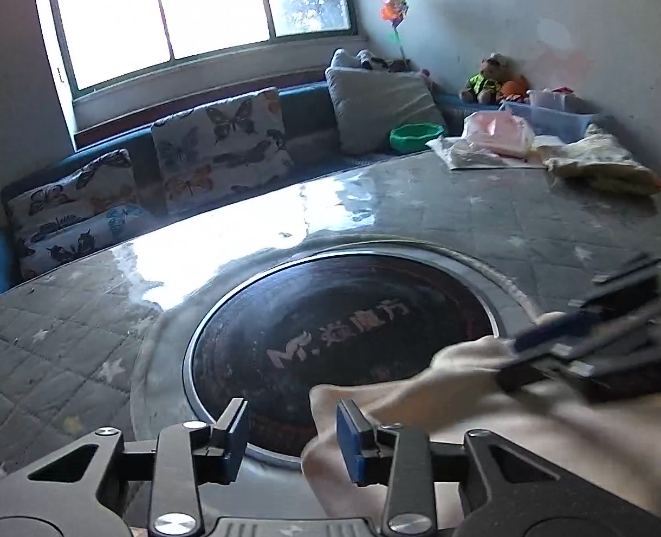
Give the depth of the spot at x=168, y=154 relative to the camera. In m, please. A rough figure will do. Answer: 1.6m
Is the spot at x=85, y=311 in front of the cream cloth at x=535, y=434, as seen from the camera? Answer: No
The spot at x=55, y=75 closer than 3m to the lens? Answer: Yes
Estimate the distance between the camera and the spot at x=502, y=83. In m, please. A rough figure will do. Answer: 1.8m
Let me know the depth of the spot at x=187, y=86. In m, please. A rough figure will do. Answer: 2.2m
